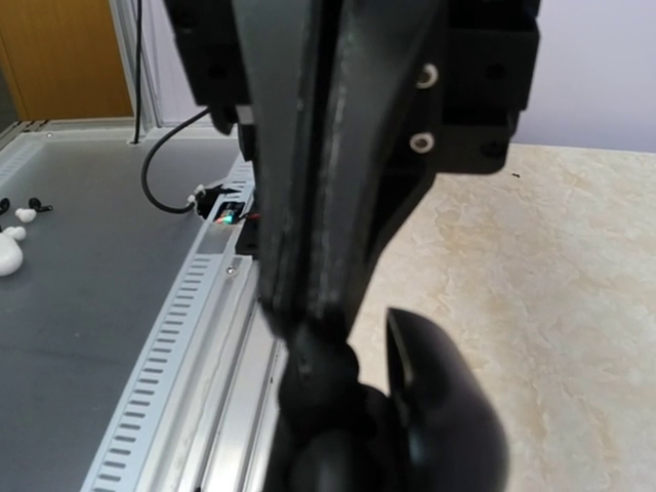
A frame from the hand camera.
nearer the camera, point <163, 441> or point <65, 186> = point <163, 441>
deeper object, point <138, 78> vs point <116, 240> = point <138, 78>
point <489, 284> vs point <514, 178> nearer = point <489, 284>
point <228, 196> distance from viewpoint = 0.616 m
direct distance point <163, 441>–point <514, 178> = 0.492 m
